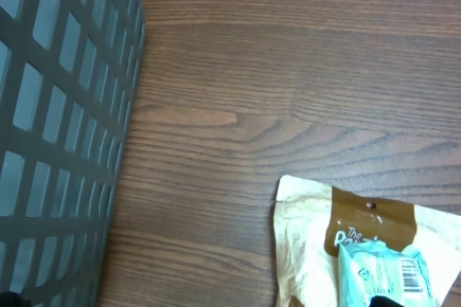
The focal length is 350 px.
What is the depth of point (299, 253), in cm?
26.6
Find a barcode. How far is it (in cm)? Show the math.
Pixel: (409, 269)
Edge pixels: (410, 260), (413, 292)
Span in pixels = √((413 - 410)² + (292 - 260)²) = 32 px
True span ≈ 2.4 cm
Distance from the camera = focal length × true span / span in pixels = 350 × 2.4 / 32 = 26.2 cm
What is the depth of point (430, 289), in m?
0.25
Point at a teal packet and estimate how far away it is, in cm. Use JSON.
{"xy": [382, 271], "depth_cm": 24.5}
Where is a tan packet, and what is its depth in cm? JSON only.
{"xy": [324, 216], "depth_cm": 27.3}
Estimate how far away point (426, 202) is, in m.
0.28
